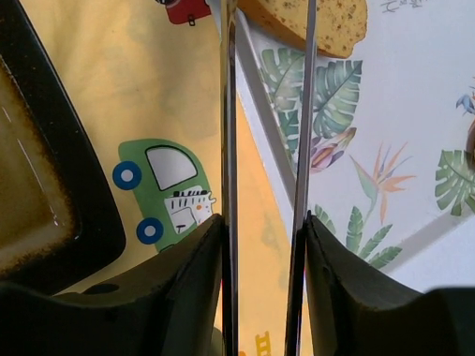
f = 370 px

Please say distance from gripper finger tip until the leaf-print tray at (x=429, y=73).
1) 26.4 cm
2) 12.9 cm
1
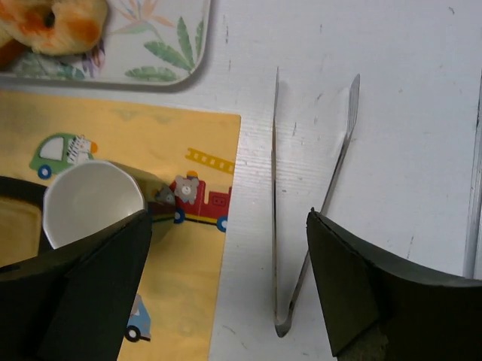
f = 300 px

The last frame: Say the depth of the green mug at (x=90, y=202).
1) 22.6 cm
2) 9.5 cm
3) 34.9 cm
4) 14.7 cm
1
